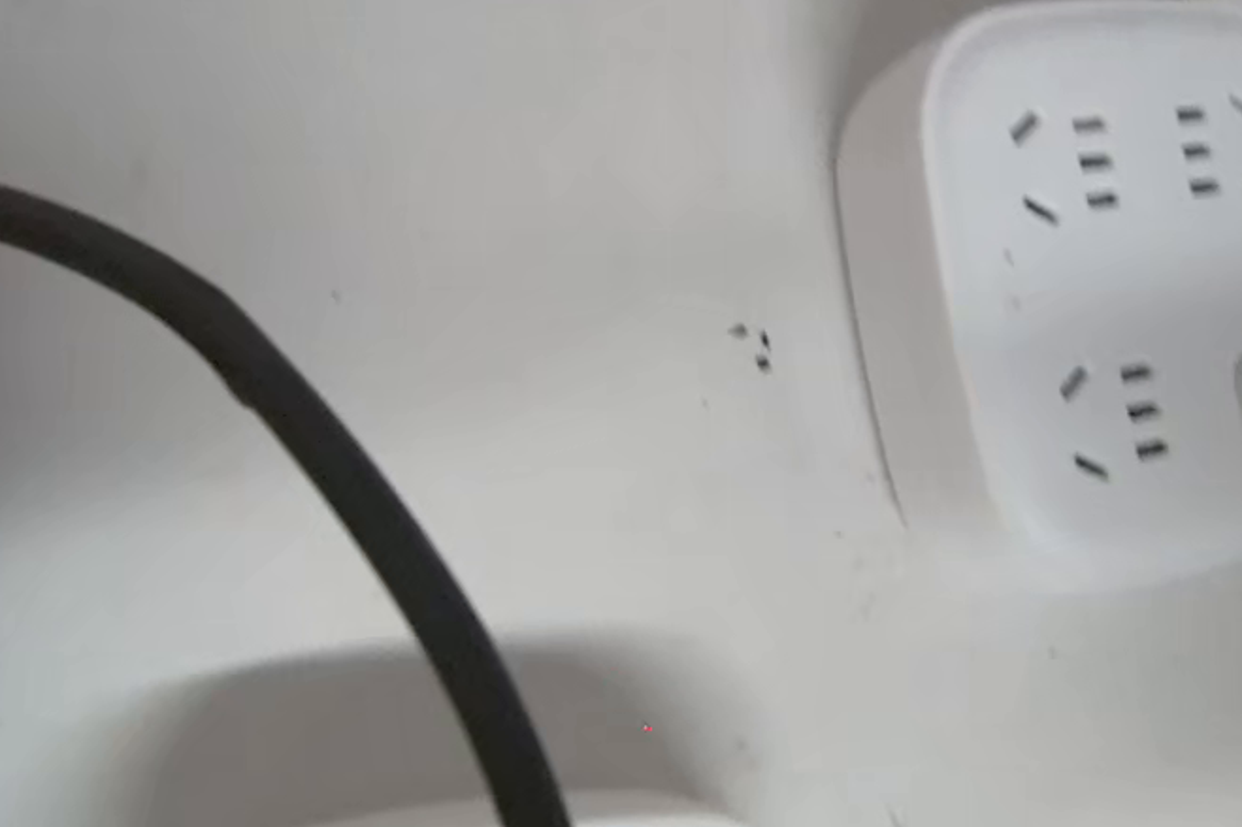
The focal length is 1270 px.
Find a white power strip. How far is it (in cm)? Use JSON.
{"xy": [1101, 262], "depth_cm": 22.1}
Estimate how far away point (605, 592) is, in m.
0.209
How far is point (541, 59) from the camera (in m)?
0.215
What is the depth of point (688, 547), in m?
0.216
